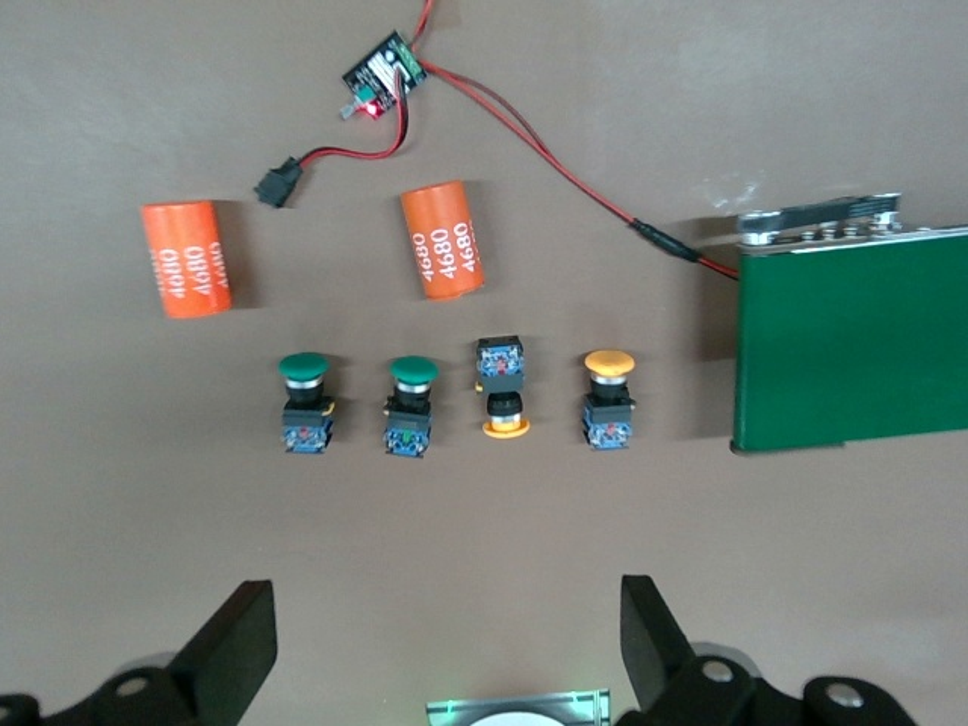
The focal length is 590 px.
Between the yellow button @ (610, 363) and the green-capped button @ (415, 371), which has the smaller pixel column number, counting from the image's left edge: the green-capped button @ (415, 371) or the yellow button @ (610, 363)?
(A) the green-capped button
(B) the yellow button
A
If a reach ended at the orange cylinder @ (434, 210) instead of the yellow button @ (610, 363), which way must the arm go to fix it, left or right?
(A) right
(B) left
A
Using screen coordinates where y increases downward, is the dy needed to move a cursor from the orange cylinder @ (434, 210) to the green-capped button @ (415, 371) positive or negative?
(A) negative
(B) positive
B
